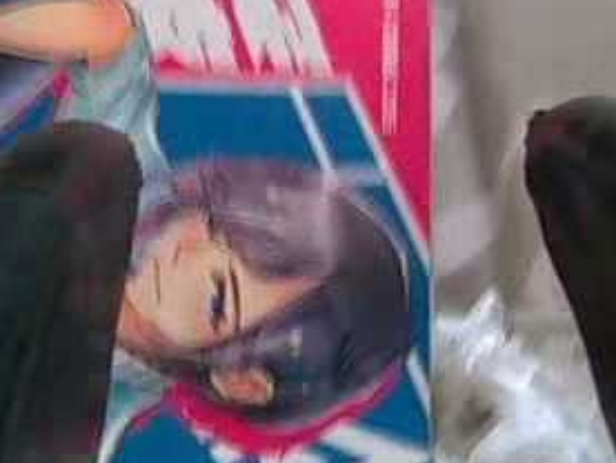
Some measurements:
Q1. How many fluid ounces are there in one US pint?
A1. 16 fluid ounces

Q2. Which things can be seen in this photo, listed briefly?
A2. illustrated cover, crumpled whitish material, two dark gripper fingers

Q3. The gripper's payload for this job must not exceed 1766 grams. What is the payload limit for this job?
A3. 1766 grams

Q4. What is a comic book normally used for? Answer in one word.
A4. reading

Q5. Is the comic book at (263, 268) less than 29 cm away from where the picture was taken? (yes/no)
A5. yes

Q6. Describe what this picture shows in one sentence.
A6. Two dark gripper fingers are seen over a colorful cover with a drawn dark-haired character on a blue and pink background, beside some crumpled whitish material.

